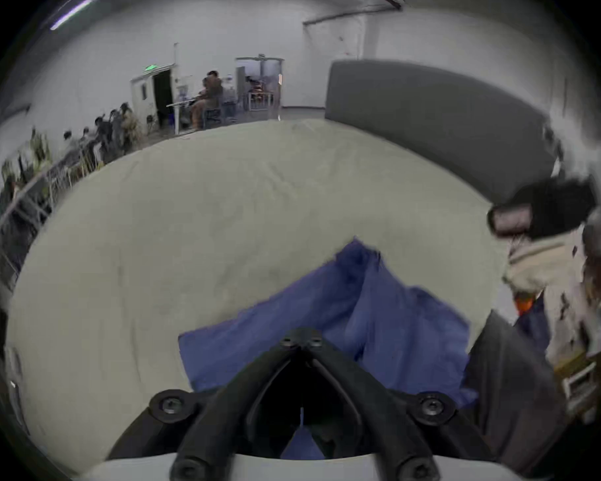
Of the two, the spot at (387, 91) and the spot at (269, 102), which one is farther back? The spot at (269, 102)
How much more distant from the viewpoint is the spot at (301, 127) than the spot at (216, 214)? 60.7 centimeters
whats closer to the camera the spot at (200, 291) or the spot at (193, 258) The spot at (200, 291)
